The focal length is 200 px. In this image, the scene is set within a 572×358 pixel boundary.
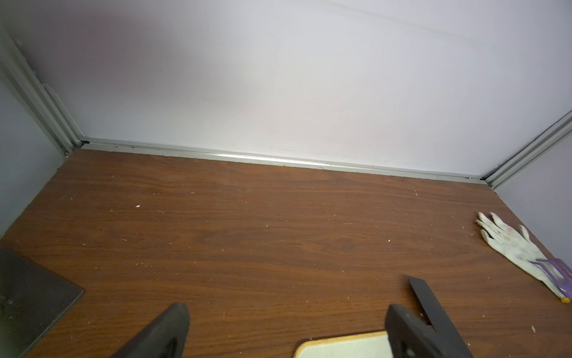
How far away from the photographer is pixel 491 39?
36.7 cm

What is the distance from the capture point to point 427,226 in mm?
450

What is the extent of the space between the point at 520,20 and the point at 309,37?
369mm

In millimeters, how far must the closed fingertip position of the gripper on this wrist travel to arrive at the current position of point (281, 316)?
228

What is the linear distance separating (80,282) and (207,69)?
0.367 m

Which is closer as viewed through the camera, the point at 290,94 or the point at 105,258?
the point at 105,258

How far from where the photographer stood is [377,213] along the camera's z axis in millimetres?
449

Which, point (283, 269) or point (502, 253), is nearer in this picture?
point (283, 269)

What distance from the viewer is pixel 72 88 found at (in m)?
0.376

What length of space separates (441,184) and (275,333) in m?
0.564

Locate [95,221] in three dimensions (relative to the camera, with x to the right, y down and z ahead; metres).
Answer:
(-0.318, 0.046, 0.334)

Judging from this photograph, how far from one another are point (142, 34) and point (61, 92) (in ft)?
0.670

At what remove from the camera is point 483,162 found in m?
0.588

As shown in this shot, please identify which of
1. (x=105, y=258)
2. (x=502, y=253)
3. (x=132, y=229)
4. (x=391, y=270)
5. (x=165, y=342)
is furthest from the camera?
(x=502, y=253)

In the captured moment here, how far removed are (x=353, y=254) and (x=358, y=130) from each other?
27.4 centimetres

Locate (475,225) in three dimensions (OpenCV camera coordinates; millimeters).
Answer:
(452, 75, 479)

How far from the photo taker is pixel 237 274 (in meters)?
0.316

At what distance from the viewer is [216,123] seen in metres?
0.445

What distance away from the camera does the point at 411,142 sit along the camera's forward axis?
0.519 metres

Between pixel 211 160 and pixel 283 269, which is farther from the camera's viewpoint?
pixel 211 160

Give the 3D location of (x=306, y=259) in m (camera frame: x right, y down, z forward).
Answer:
(0.034, 0.112, 0.351)

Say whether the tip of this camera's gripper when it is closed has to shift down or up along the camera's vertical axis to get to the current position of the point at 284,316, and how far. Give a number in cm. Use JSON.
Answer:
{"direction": "down", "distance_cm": 11.9}

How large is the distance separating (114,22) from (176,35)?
9.0 cm

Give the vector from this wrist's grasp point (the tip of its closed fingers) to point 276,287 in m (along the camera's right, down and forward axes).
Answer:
(-0.016, 0.090, 0.219)

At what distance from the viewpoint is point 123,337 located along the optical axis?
0.248 meters

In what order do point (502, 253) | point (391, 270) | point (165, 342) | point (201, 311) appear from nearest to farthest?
point (165, 342) → point (201, 311) → point (391, 270) → point (502, 253)

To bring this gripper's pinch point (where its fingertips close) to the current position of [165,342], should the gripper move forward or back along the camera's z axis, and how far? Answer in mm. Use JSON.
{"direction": "back", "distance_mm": 22}
